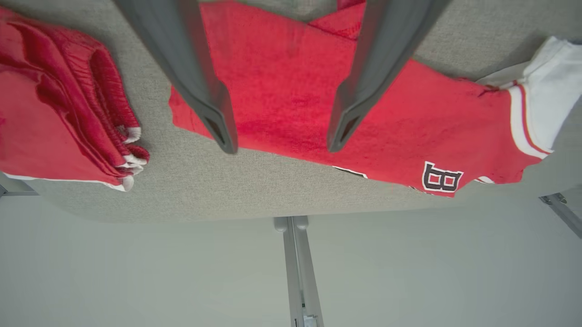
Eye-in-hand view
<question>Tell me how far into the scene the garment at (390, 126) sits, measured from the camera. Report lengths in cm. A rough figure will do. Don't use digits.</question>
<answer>twenty centimetres</answer>
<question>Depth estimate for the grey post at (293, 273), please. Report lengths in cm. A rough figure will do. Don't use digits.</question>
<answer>fifty-six centimetres</answer>
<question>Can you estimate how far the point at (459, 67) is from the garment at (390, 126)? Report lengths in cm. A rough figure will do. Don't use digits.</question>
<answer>nine centimetres</answer>
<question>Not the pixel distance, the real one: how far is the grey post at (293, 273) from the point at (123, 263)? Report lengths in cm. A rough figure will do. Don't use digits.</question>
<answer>forty centimetres</answer>
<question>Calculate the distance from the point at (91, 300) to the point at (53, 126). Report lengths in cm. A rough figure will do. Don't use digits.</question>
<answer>fifty centimetres</answer>
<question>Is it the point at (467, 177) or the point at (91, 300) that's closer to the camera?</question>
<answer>the point at (467, 177)</answer>
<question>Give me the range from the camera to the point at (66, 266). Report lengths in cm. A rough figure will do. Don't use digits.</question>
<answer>forty-eight centimetres</answer>
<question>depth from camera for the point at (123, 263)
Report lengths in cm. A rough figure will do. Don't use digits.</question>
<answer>fifty-one centimetres</answer>
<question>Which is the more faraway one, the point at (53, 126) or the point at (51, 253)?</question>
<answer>the point at (51, 253)</answer>
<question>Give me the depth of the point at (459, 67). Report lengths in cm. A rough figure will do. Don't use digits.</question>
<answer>twenty centimetres</answer>
